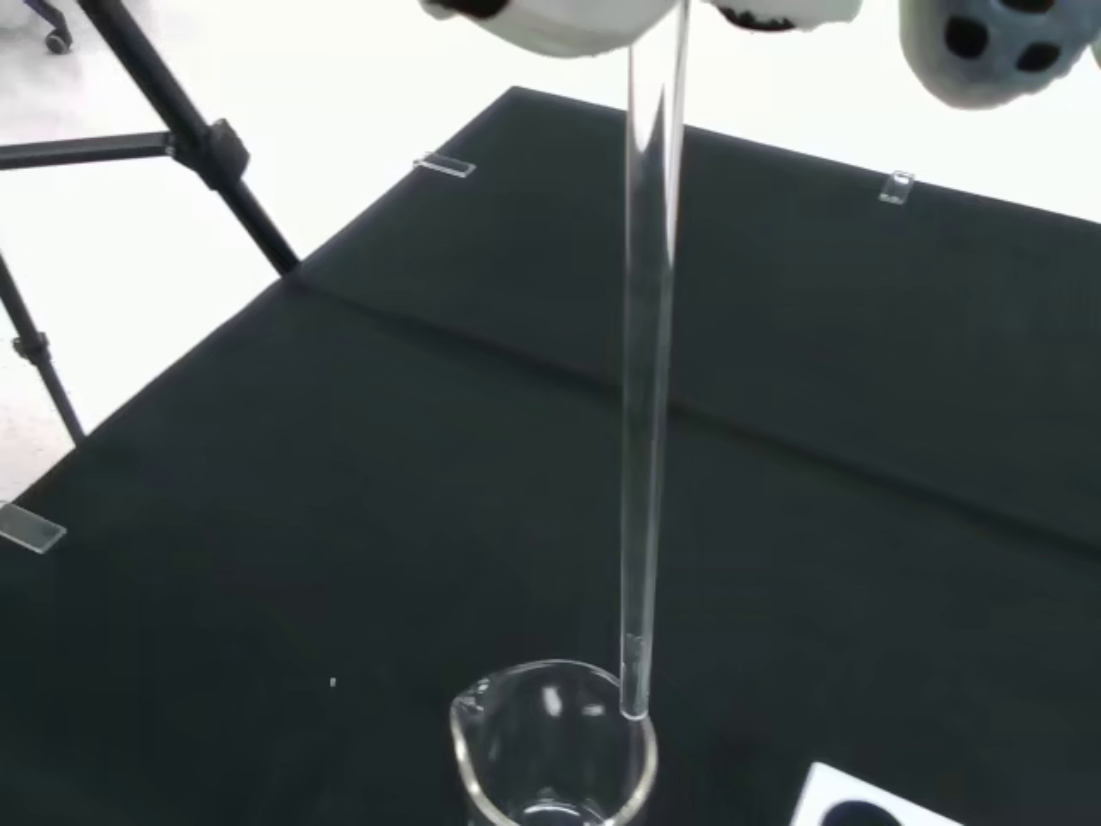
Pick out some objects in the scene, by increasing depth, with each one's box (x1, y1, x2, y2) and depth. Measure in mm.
- clear glass beaker: [451, 661, 657, 826]; 401 mm
- clear plastic clip: [0, 501, 67, 554]; 553 mm
- black tripod: [0, 0, 299, 442]; 681 mm
- clear plastic clip: [879, 170, 915, 205]; 818 mm
- clear plastic clip: [415, 153, 477, 179]; 829 mm

